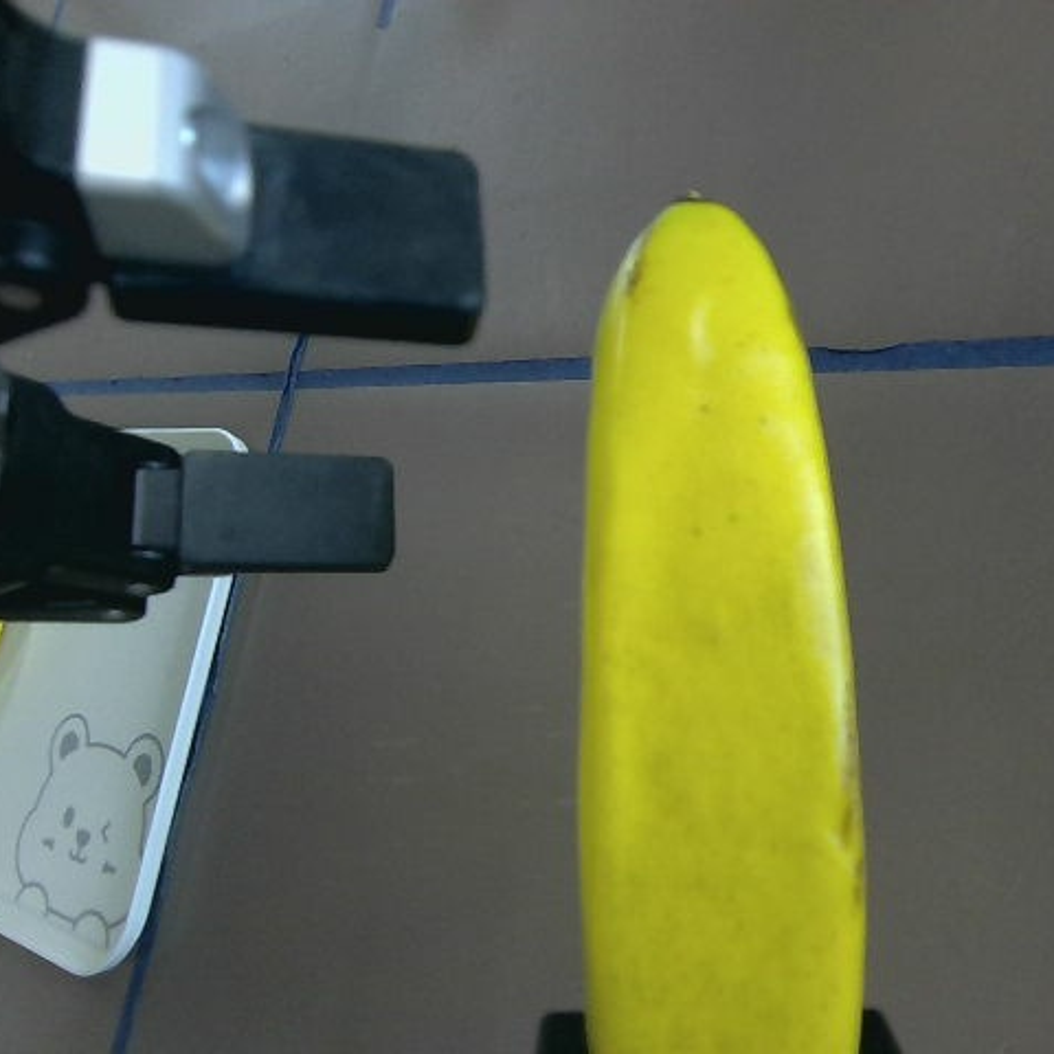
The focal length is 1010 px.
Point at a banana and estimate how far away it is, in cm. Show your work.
Pixel: (721, 844)
Edge pixels: (585, 626), (848, 626)
Size in the image = 848 - 585 = 263 px
Real size ≈ 2.9 cm
Depth = focal length × real size / size in the image = 1010 × 2.9 / 263 = 11.1 cm
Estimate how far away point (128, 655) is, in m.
0.528
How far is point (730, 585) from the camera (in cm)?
10.9
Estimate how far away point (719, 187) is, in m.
0.406
